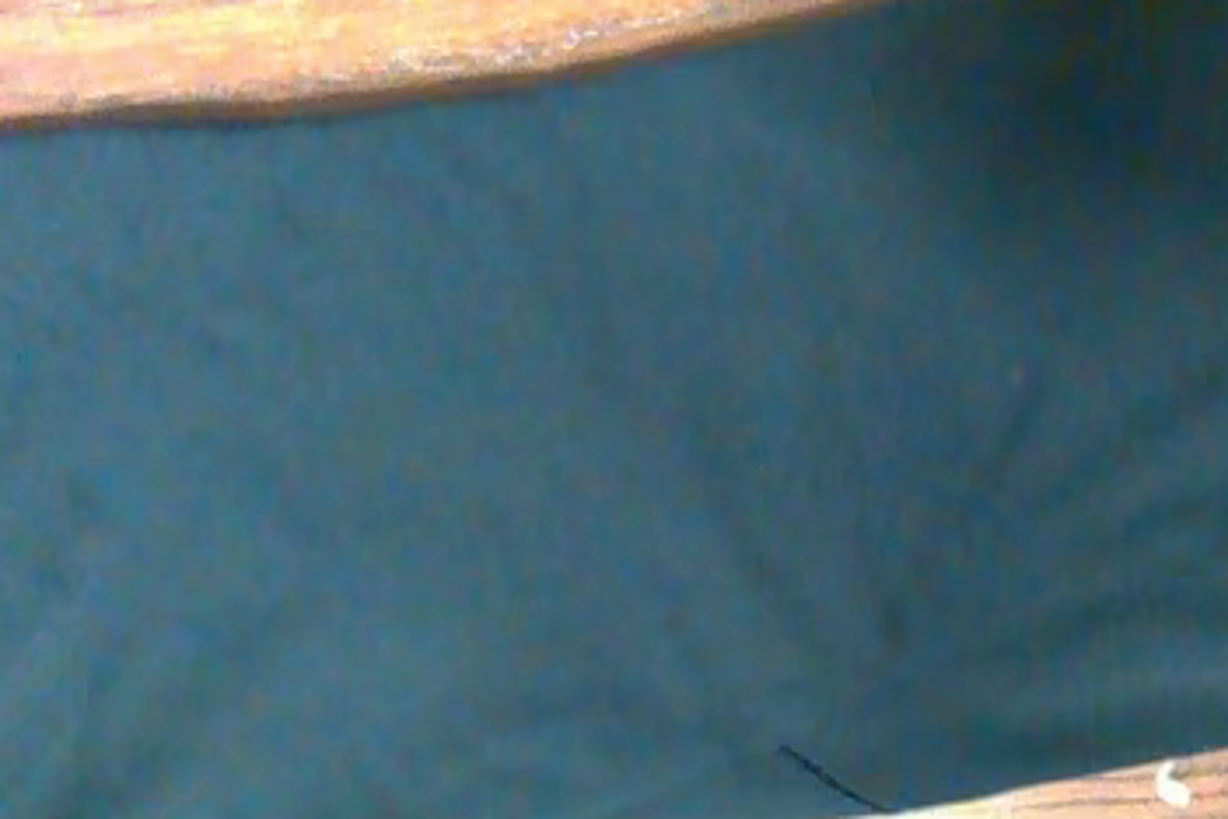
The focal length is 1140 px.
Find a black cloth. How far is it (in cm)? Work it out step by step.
Location: (1026, 379)
Endpoints: (687, 56), (802, 817)
Span in the image = √((802 − 687)² + (817 − 56)²) = 770 px
Physical span ≈ 14.3 cm
Distance = focal length × physical span / span in the image = 1140 × 14.3 / 770 = 21.2 cm
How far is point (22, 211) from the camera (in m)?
0.215
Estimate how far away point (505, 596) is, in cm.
22.0
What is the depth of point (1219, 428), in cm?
20.1
